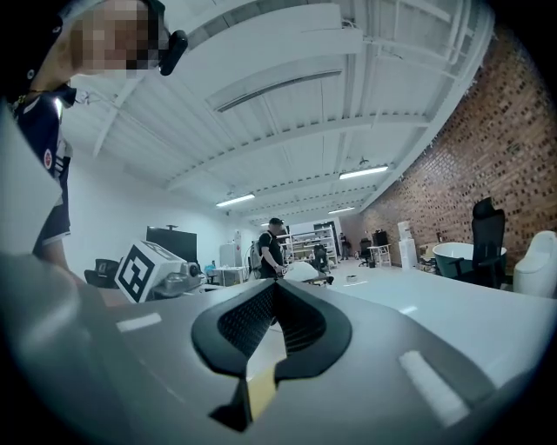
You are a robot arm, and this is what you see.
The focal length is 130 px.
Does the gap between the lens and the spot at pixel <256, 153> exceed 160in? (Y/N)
N
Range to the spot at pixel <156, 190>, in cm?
I'd say 258.6cm.
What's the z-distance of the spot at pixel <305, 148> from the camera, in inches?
Roughly 92.8in.
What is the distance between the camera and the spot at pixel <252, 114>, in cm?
Around 158.6cm.
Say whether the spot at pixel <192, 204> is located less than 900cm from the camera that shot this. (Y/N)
Y
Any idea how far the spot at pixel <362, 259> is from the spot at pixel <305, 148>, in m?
That's roughly 4.441m.
